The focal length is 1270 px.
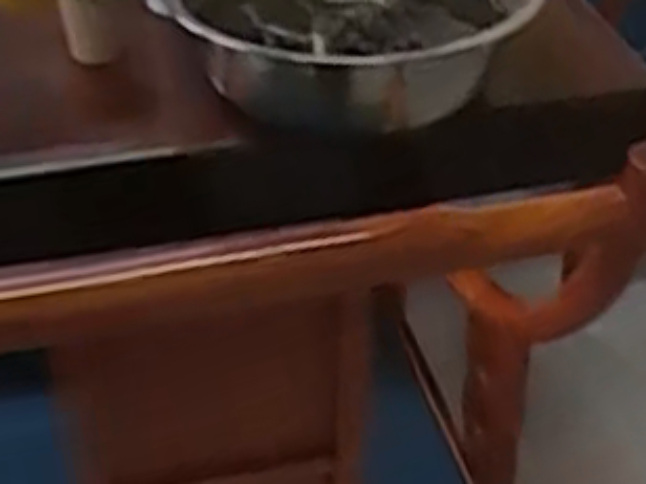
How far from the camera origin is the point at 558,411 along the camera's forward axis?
1.923 m

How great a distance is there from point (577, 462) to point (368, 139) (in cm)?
96.4

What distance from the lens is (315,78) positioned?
110.8 centimetres

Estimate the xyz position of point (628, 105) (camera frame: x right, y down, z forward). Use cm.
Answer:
(30.5, -13.6, 125.9)

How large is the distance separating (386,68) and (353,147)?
12.9 cm

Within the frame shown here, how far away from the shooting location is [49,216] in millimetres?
1157

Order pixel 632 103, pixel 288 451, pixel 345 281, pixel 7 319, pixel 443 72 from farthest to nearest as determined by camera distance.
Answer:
1. pixel 632 103
2. pixel 443 72
3. pixel 288 451
4. pixel 345 281
5. pixel 7 319

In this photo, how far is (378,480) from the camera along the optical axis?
44.28 inches

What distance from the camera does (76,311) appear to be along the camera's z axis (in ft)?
2.304

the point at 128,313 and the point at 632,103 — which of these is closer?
the point at 128,313

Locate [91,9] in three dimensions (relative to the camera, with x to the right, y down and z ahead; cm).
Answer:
(-23.5, -23.7, 129.5)

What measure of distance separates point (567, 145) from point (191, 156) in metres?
0.386

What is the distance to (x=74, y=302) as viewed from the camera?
2.285ft

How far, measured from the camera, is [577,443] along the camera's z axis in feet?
6.364

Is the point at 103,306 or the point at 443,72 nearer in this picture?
the point at 103,306

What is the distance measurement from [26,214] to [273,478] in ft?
1.339

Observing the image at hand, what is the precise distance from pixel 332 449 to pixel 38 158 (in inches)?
17.16

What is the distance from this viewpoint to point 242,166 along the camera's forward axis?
117.0 centimetres

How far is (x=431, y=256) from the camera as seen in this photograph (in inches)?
29.61

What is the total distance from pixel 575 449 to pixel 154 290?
4.442 feet

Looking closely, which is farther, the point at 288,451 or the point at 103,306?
the point at 288,451

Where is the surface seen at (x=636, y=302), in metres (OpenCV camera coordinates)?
(0.545, 0.106, 2.196)

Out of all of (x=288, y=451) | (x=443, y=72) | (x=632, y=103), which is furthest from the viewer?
(x=632, y=103)
